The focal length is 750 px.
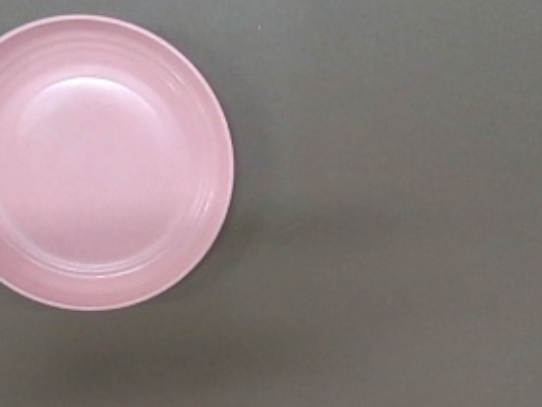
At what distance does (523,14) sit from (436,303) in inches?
8.40

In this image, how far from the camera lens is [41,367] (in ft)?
1.781

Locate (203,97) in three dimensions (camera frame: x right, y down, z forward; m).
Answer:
(-0.046, -0.069, 0.503)

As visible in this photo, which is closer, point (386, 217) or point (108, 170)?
point (108, 170)

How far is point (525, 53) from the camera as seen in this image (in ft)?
1.800

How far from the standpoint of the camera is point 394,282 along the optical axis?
0.567 meters

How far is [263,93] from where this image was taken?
0.530 m

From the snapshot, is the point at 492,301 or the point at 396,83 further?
the point at 492,301

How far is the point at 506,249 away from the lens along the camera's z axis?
0.574 meters

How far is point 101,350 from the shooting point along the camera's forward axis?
54.7 cm

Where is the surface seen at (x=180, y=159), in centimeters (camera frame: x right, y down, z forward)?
(-6.4, -3.0, 52.5)

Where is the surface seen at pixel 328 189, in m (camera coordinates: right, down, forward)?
(0.041, -0.009, 0.548)

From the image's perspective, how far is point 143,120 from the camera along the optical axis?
519mm

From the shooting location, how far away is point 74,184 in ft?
1.710

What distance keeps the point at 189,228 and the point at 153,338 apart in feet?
0.303

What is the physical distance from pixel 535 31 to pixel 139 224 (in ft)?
1.007

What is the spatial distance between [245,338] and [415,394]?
143 mm

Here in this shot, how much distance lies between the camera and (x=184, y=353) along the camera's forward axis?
0.556 m

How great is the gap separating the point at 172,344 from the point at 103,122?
0.171 metres

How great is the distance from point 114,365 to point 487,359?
0.947 ft
